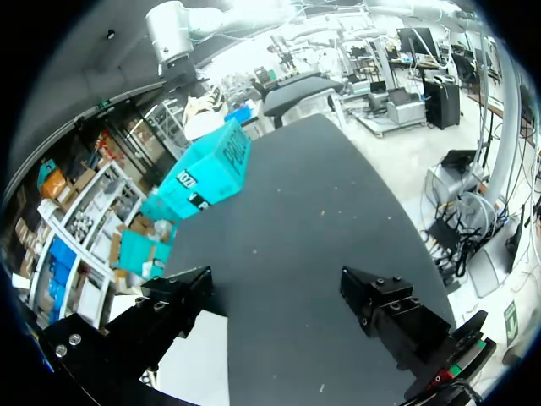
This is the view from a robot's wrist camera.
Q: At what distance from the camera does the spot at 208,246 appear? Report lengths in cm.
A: approx. 45.9 centimetres
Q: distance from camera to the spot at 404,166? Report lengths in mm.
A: approx. 1173 millimetres
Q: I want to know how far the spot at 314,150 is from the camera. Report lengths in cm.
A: approx. 53.2 centimetres
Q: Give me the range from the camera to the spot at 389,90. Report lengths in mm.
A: approx. 1278 millimetres
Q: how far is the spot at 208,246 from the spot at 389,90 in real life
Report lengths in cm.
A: approx. 208.5 centimetres
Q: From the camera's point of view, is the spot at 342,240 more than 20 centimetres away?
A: yes
